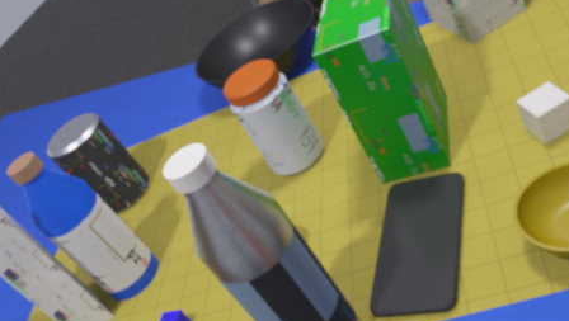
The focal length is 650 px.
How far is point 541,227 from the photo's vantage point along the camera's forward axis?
47.6 cm

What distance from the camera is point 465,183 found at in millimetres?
556

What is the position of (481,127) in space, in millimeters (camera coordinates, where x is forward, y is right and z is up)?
(598, 183, 30)

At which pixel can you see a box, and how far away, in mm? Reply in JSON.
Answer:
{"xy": [20, 260], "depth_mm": 587}

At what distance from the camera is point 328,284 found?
454 millimetres

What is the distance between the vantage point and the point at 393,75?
52.5cm

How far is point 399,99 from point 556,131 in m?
0.135

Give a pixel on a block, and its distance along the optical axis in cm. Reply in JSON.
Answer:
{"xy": [548, 112], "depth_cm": 52.7}

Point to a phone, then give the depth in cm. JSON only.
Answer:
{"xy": [419, 248], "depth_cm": 51.6}

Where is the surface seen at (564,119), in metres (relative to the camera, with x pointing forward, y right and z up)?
(0.535, 0.232, 0.034)

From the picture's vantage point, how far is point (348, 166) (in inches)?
25.62

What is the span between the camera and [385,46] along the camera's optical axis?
508 mm

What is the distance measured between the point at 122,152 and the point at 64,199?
19.0cm

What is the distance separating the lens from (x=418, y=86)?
54.0 centimetres

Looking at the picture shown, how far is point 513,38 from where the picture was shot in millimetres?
674

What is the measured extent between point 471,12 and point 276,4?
316 millimetres

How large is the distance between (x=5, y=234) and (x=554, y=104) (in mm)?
482

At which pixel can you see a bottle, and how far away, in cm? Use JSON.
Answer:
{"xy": [266, 265], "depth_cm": 40.8}
